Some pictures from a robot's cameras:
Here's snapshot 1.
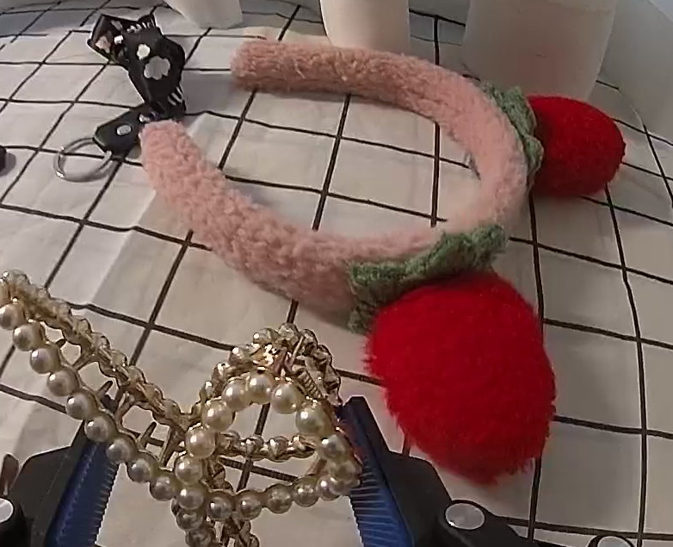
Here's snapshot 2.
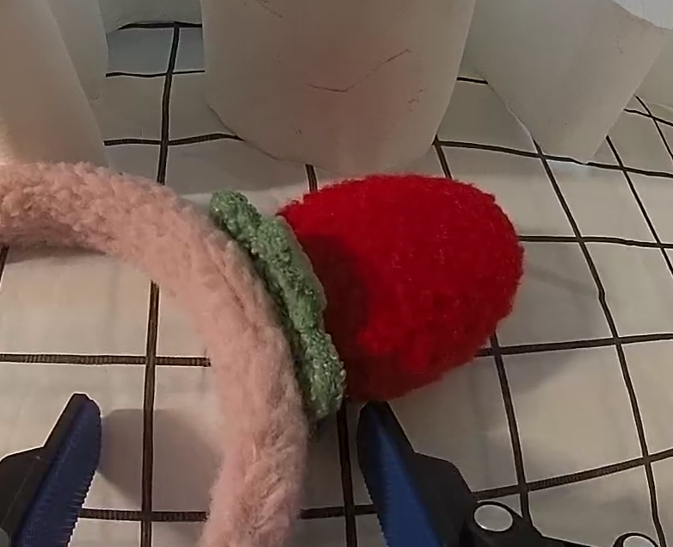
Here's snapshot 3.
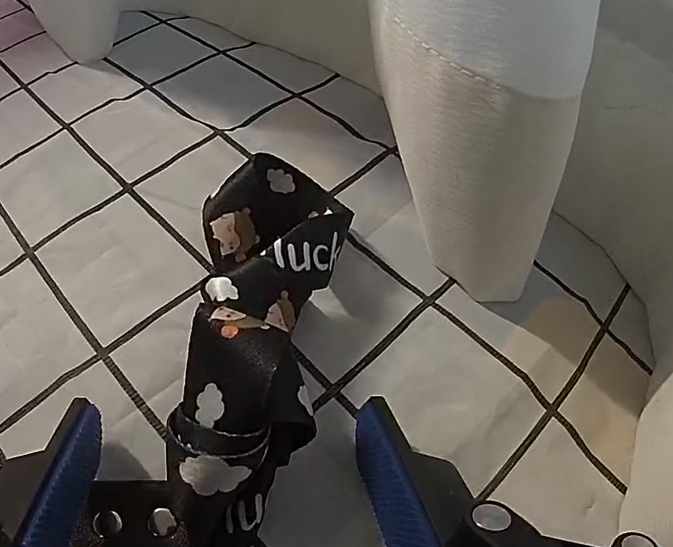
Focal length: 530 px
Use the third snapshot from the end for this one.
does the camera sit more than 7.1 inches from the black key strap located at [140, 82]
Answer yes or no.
yes

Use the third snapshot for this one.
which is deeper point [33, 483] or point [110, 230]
point [110, 230]

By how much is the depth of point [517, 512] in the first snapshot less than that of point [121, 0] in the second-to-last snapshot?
1.5 inches

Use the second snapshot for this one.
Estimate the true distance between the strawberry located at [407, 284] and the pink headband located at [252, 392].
1.6 inches

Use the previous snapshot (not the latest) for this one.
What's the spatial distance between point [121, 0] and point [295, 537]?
8.3 inches

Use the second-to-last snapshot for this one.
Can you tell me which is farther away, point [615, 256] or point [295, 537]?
point [615, 256]

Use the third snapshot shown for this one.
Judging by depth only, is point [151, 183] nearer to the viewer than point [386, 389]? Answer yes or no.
no

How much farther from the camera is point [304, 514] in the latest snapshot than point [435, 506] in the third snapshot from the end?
1.0 inches

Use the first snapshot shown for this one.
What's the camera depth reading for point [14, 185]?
8.3 inches

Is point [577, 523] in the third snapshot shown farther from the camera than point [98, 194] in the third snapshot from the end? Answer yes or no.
no

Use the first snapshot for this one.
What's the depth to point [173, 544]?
5.4 inches

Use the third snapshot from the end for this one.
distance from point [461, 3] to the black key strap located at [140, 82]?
8.8 inches

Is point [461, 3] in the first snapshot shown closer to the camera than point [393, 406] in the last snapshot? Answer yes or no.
no

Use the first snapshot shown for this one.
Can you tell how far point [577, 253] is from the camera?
8.7 inches

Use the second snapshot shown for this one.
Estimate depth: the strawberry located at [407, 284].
4.4 inches

